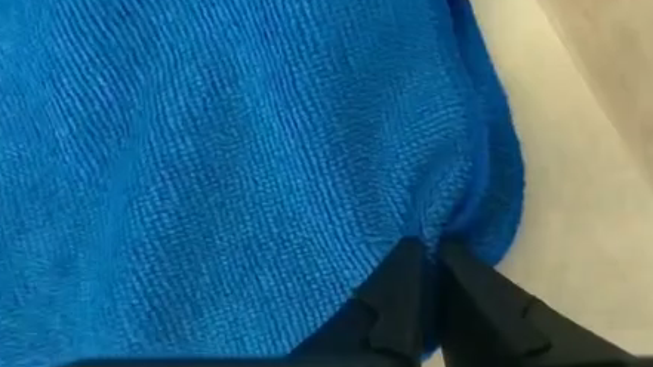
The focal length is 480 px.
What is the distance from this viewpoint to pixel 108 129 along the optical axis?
118mm

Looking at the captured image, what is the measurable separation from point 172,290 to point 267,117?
0.04 metres

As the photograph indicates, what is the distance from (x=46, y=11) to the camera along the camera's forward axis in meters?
0.12

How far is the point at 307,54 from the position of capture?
10.7 centimetres

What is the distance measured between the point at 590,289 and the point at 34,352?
132mm

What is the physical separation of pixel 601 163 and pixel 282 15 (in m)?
0.08

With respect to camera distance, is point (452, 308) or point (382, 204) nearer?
point (452, 308)

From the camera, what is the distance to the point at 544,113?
0.356ft

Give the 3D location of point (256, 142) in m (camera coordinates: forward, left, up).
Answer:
(0.110, 0.015, 0.009)

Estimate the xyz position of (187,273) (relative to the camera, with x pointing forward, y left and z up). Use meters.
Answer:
(0.112, 0.031, -0.020)

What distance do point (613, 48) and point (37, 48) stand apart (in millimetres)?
136

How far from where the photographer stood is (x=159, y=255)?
4.39 inches

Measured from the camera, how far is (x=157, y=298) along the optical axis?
0.365 feet

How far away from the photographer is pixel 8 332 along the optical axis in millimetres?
123

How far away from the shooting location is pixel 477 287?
7.7 centimetres

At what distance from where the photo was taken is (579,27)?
107mm

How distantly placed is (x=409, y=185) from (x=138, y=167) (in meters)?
0.06

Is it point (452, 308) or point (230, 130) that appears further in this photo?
point (230, 130)

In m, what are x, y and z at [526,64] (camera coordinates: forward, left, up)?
(0.109, -0.048, 0.029)

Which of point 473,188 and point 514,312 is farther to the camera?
point 473,188

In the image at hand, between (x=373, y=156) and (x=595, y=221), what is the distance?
5.5 cm
